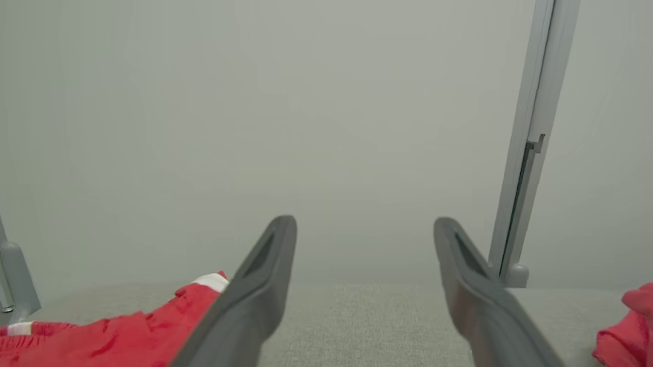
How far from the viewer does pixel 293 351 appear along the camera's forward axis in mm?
308

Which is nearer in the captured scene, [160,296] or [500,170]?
[160,296]

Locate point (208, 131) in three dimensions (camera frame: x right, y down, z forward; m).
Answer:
(-0.200, -0.088, 0.662)

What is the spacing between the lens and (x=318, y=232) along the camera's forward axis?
0.69 meters

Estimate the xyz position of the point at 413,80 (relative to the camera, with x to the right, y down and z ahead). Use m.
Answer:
(0.144, -0.169, 0.593)

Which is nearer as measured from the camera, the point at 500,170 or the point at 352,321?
the point at 352,321

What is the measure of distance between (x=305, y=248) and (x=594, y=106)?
1.877 feet

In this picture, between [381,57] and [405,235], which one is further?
[405,235]

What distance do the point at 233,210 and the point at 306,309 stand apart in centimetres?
37.1

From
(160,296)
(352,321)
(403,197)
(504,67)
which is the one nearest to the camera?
(352,321)

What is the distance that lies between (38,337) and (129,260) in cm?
48.4

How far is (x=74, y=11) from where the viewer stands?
2.058ft

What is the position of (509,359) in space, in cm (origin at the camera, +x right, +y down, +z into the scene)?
(3.2, 3.1, 5.8)

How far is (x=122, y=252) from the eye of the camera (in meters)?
0.76

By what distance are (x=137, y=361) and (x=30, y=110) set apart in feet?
2.06

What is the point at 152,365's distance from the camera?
0.826 ft

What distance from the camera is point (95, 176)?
2.339ft

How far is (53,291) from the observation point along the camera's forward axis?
81.1cm

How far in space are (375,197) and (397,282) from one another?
0.18 metres

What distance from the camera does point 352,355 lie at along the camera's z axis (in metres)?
0.30

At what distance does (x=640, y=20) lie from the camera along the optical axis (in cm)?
51.4

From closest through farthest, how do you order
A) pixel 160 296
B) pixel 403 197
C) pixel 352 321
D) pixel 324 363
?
pixel 324 363
pixel 352 321
pixel 160 296
pixel 403 197

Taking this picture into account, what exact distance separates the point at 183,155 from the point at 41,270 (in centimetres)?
42.4
